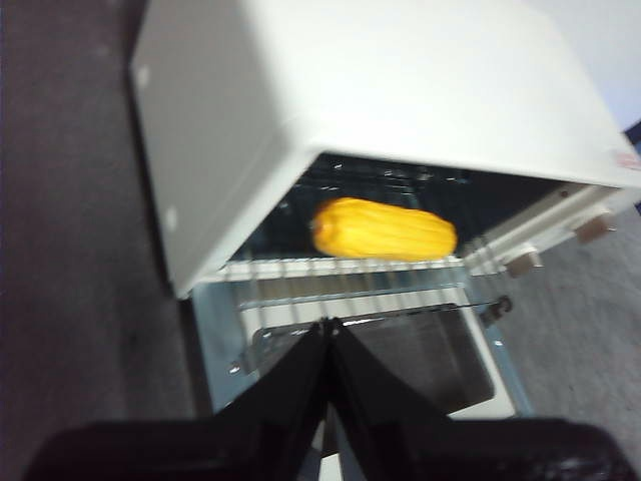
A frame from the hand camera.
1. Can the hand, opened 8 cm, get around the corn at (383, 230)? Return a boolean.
True
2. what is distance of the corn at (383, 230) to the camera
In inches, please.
Approx. 11.3 in.
